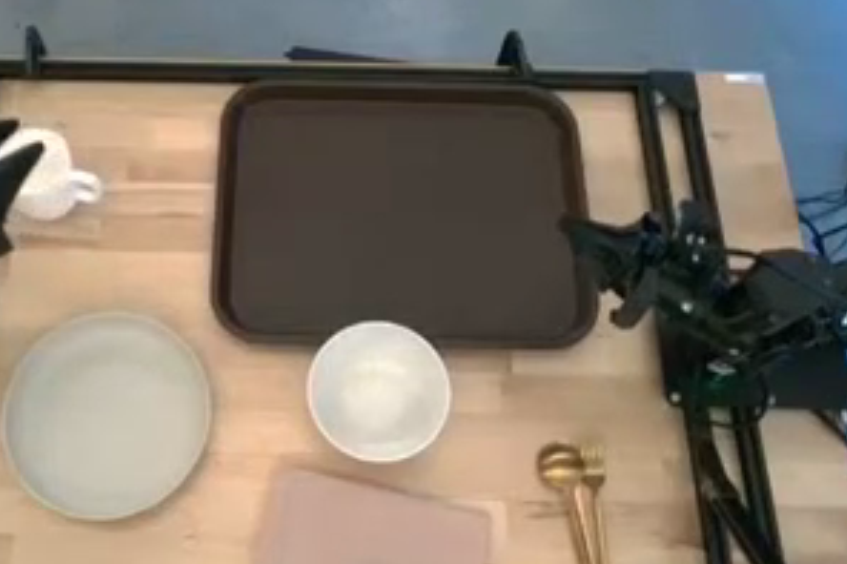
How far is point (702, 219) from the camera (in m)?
0.821
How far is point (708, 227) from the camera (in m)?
0.813
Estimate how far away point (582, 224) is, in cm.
87.9
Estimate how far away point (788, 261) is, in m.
0.787
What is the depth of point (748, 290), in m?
0.800
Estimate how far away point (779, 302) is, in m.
0.772
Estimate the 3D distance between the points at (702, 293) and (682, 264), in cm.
3.5
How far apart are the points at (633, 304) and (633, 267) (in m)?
0.055
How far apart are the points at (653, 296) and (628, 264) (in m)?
0.059
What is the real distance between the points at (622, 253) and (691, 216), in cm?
6.9
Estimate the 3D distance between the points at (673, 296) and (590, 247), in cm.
8.6
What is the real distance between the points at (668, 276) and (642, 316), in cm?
7.2
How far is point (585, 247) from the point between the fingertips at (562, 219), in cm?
3.6
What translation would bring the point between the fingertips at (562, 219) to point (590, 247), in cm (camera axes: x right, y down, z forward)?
2.2, 2.7, -1.9
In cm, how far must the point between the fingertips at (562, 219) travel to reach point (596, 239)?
4.0
